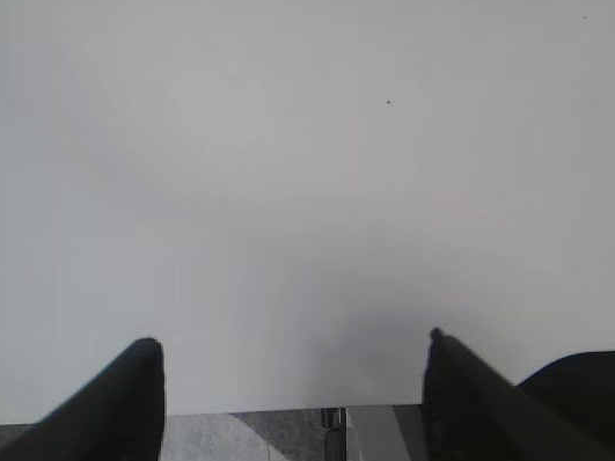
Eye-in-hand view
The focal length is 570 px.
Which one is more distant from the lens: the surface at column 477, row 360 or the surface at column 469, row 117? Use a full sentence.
In terms of distance to the camera, between the surface at column 477, row 360 and the surface at column 469, row 117 the larger belongs to the surface at column 469, row 117.
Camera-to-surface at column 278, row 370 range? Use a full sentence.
From the viewpoint of this photo, the surface at column 278, row 370 is 32.1 centimetres away.
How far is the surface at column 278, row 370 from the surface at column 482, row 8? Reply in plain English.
Straight-line distance, the surface at column 278, row 370 to the surface at column 482, row 8: 22.3 centimetres.
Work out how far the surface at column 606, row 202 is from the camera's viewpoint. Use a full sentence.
Seen from the camera, the surface at column 606, row 202 lies at a depth of 31.3 centimetres.
